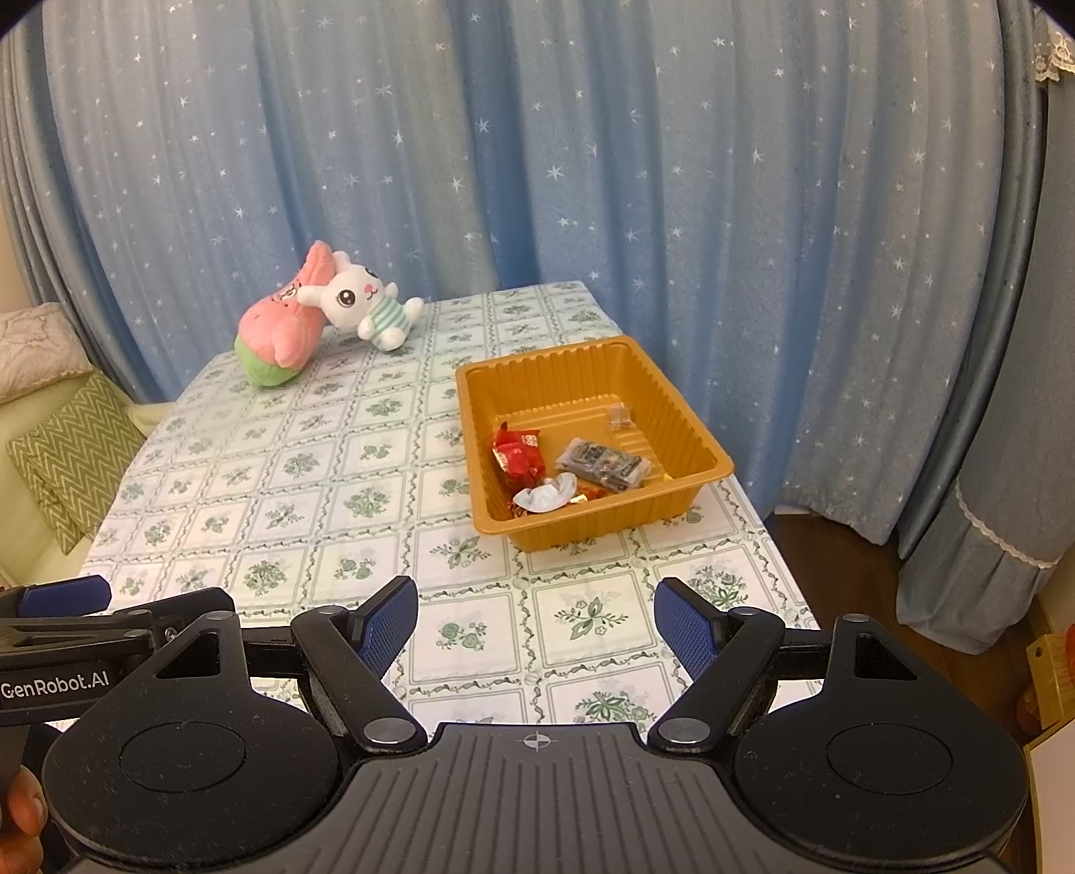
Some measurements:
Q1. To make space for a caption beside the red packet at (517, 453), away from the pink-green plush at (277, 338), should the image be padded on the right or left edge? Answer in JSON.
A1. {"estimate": "right"}

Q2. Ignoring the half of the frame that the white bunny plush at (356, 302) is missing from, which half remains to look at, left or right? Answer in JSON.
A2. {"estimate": "left"}

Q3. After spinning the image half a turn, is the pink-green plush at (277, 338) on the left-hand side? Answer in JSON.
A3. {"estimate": "no"}

